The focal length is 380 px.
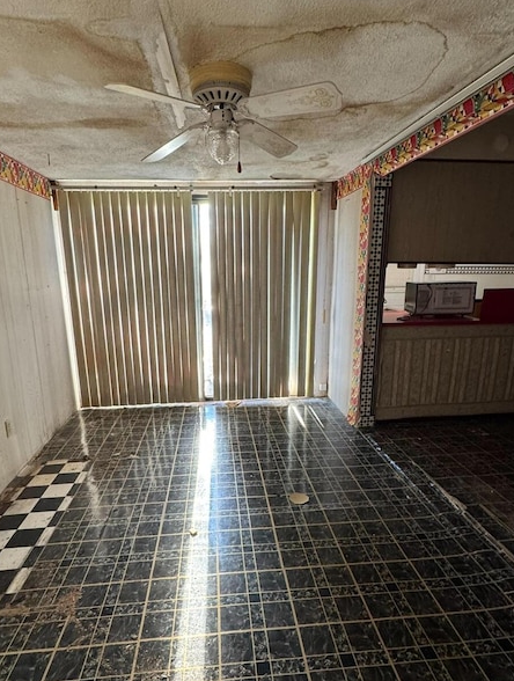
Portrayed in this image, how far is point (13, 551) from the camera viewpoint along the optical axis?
2.02m

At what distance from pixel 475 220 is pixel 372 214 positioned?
94 centimetres

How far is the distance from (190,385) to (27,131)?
8.75 ft

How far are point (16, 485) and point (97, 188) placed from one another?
2791mm

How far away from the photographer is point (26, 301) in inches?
124

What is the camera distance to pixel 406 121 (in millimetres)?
2448

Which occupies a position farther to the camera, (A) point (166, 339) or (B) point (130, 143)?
(A) point (166, 339)

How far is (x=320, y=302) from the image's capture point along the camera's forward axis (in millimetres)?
4352

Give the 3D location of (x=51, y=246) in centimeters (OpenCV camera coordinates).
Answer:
(-201, -90, 377)

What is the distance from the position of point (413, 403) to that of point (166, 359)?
2.62 m

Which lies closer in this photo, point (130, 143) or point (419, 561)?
point (419, 561)

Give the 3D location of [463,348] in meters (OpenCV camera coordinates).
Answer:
(1.99, 0.09, 3.74)

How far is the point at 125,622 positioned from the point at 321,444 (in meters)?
2.07

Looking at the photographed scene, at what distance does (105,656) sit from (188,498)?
1.09 meters

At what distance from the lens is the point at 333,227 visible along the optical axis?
420 centimetres

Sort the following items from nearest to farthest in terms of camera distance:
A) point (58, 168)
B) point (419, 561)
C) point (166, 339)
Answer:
1. point (419, 561)
2. point (58, 168)
3. point (166, 339)

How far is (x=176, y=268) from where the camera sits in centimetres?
401

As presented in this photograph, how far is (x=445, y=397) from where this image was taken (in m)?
3.81

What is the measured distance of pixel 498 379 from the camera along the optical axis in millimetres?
3832

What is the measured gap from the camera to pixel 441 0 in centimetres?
135

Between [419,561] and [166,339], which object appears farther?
[166,339]

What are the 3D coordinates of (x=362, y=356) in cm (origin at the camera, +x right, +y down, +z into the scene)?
(98, 16, 360)

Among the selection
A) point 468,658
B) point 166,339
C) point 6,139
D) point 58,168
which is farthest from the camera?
point 166,339
